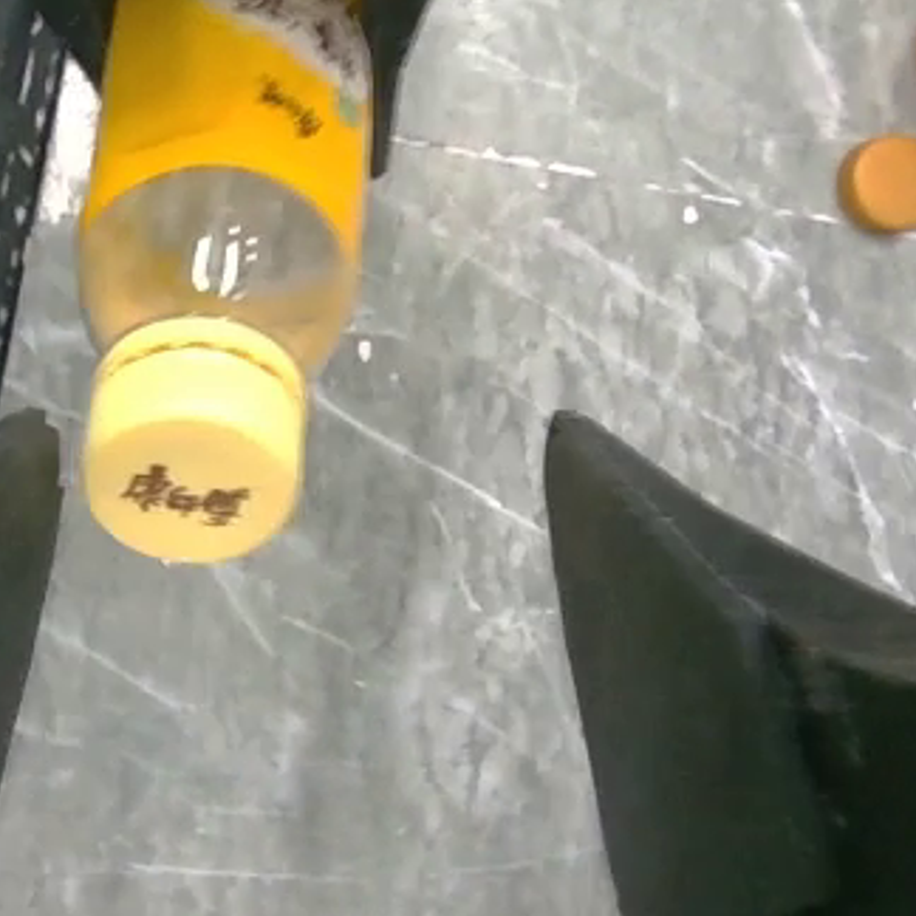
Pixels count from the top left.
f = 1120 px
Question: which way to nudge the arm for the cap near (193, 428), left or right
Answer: Left

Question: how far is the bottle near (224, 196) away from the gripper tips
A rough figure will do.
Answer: About 4 centimeters

